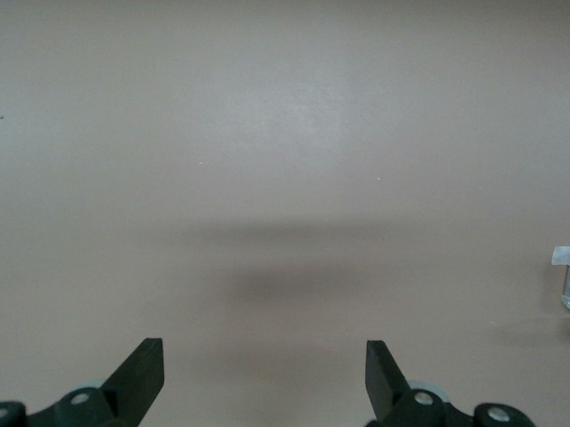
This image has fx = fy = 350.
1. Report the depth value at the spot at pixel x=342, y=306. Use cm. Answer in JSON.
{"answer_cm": 57.0}
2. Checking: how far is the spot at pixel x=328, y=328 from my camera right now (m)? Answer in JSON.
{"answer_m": 0.576}
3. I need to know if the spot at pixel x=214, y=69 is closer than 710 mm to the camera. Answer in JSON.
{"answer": true}
